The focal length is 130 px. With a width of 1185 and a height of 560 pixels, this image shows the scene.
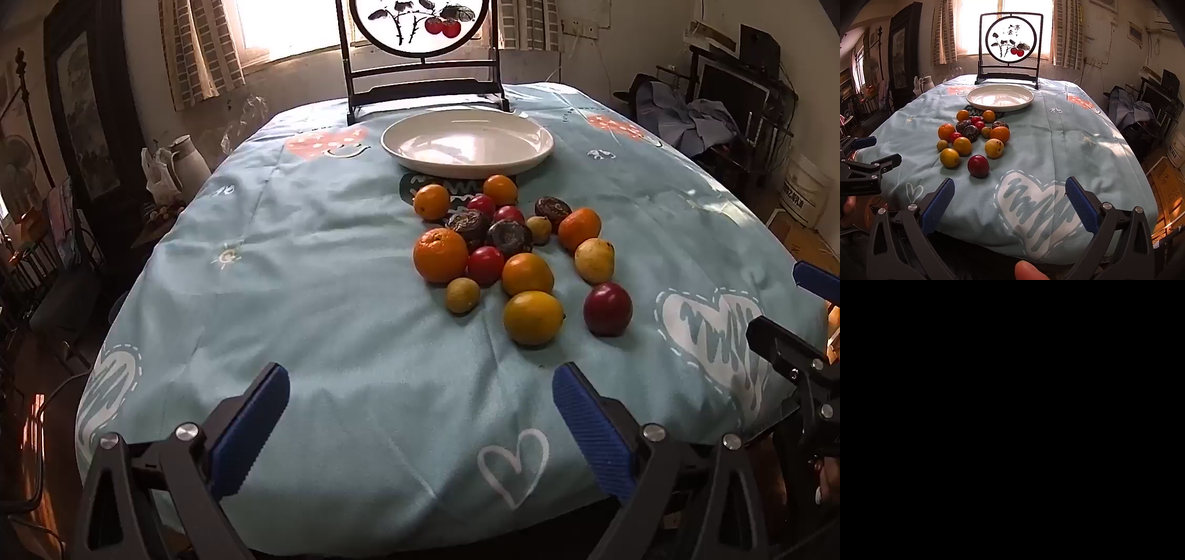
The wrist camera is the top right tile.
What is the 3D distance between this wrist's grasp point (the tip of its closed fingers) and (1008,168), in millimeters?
112

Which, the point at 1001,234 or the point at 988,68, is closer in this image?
the point at 1001,234

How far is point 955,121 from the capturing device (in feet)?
1.24

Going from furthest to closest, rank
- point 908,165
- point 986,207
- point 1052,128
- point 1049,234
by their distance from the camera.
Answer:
point 1052,128 > point 908,165 > point 986,207 > point 1049,234

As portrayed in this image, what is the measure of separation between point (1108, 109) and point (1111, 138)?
1.04 m

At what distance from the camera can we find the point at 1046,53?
3.542 feet

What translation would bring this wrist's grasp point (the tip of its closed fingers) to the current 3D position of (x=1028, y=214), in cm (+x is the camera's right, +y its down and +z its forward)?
(2.3, 6.7, 3.5)

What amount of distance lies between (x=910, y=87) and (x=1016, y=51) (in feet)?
4.77

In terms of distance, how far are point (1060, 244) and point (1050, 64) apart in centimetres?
140.9

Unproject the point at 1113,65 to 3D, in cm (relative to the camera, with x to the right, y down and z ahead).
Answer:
(112.2, -82.9, 94.7)

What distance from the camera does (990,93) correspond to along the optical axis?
1.818ft

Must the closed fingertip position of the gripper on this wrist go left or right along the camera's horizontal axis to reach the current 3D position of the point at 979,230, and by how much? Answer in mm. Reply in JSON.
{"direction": "left", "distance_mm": 44}

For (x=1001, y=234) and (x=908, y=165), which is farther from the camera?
(x=908, y=165)

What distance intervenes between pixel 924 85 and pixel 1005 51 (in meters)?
0.86

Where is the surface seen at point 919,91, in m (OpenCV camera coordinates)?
(-0.965, -0.523, 1.087)

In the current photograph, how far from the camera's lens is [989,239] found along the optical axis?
14.6cm

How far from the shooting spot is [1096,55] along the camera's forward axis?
3.132 feet

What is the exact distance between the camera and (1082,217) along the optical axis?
0.243ft

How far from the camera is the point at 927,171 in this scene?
214mm

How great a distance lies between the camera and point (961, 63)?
48.90 inches

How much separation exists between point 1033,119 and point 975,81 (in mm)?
496

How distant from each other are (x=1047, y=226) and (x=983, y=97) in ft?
1.62

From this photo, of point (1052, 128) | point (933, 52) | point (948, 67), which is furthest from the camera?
point (948, 67)

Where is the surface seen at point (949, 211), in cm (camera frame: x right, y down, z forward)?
(-9.1, 10.5, 16.1)

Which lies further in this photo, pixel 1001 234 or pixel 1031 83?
pixel 1031 83

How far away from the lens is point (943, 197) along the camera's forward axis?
0.286ft

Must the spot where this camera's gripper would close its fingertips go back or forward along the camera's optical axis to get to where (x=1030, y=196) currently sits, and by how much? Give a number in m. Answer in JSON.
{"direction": "forward", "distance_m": 0.056}
